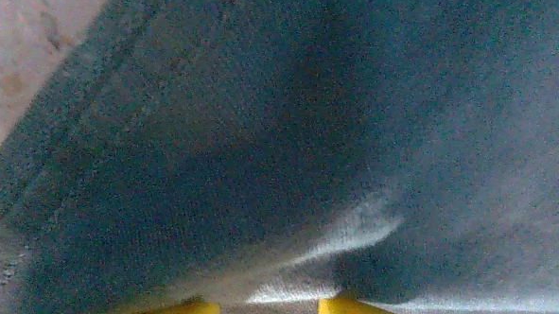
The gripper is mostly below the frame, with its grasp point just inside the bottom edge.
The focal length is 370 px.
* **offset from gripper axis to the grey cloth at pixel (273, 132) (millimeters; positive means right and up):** [2, 49]
